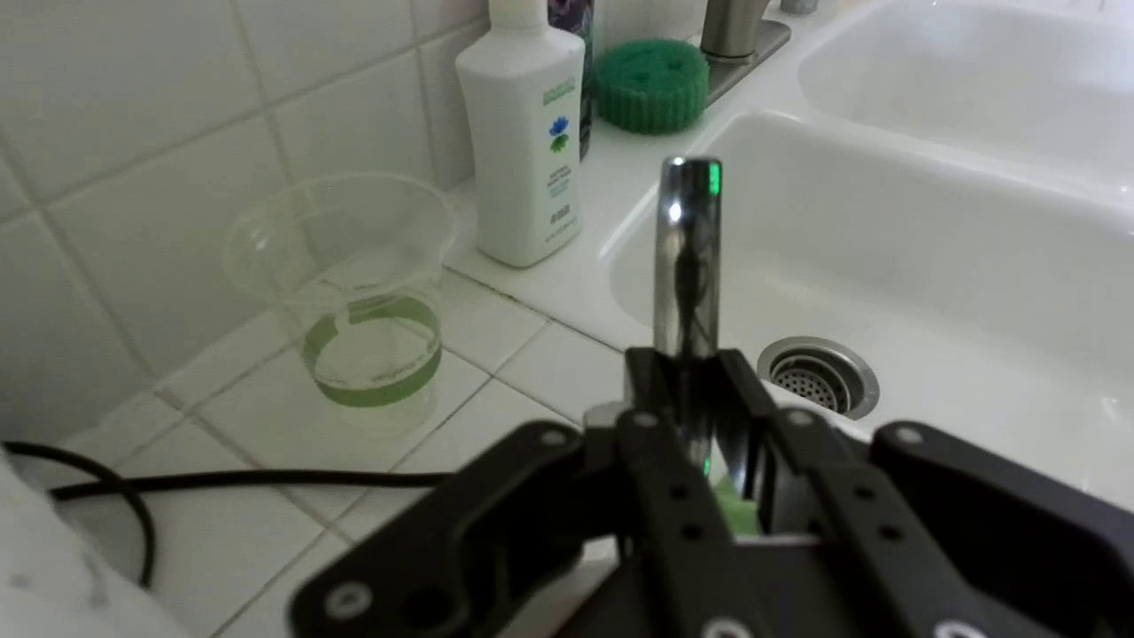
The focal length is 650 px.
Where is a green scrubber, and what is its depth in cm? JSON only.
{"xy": [651, 72], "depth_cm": 56.0}
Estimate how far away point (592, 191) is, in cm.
50.5
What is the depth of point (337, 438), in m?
0.33
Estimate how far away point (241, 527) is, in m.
0.29
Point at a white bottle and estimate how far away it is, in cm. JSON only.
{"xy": [521, 65], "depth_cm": 34.4}
